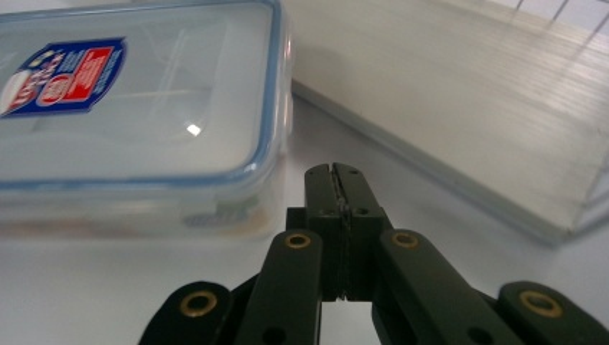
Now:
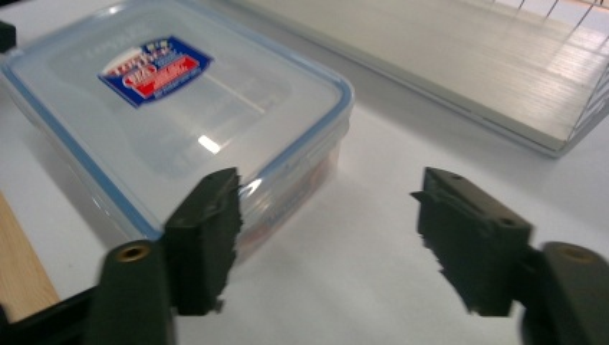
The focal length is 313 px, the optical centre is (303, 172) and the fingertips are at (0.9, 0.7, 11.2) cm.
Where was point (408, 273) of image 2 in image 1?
out of view
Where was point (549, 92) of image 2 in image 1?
[549, 143]
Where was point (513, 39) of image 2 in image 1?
[505, 58]
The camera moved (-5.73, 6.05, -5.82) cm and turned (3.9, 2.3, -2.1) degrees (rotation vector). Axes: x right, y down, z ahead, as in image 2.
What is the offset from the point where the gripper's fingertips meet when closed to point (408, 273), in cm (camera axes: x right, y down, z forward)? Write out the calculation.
Match in image 1: out of view, so can't triangulate
Depth ≈ 17.2 cm
Right of the camera = (x - centre x) · depth / focal length = (408 - 303) · 17.2 / 313 = 5.8 cm
Down from the camera = (y - centre y) · depth / focal length = (273 - 172) · 17.2 / 313 = 5.6 cm
Offset = (right, down, depth) - fingertips = (5.8, 5.6, 17.2) - (0.9, 0.7, 11.2) = (4.9, 4.9, 6.0) cm
Between the fingers? no
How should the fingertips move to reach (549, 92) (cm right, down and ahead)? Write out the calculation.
Match in image 1: (549, 143)
Lens distortion: small
Without the rotation = (549, 143) rotated by (-3.9, -2.3, 2.1) degrees = (529, 173)
Disparity in y = 173 - 92 = 81 px
Pixels from centre = 173 - 172 = 1 px
Depth = (focal length · move down - pixels from centre · move ahead) / disparity = (313 · 6.05 - 1 · (-5.82)) / 81 = (1893.65 - (-5.82)) / 81 = 1899.47 / 81 = 23.5 cm
Right of the camera = (x - centre x) · depth / focal length = (549 - 303) · 23.5 / 313 = 18.5 cm
Down from the camera = (y - centre y) · depth / focal length = (92 - 172) · 23.5 / 313 = -6.0 cm
Offset = (right, down, depth) - fingertips = (18.5, -6.0, 23.5) - (0.9, 0.7, 11.2) = (17.6, -6.7, 12.3) cm
Between the fingers? no
